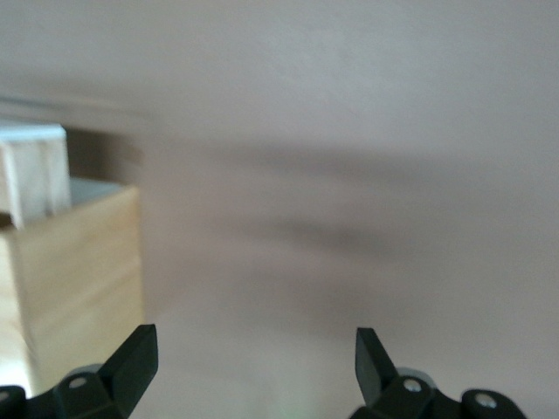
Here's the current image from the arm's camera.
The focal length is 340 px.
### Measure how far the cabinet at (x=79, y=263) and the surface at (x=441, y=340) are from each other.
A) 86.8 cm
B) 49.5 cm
B

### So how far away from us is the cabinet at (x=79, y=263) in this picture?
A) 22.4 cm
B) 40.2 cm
B

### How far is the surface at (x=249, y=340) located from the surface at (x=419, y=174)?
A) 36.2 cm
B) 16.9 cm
A

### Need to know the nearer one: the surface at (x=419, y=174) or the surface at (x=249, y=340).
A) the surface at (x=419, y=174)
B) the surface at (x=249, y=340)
A

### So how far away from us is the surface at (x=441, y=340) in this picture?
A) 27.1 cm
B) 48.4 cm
B

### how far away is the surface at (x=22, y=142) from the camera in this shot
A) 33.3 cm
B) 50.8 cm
A

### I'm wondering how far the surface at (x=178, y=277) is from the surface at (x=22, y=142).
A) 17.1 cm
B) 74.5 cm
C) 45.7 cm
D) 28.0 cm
D

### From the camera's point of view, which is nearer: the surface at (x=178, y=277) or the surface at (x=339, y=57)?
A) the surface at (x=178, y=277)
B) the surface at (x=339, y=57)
B

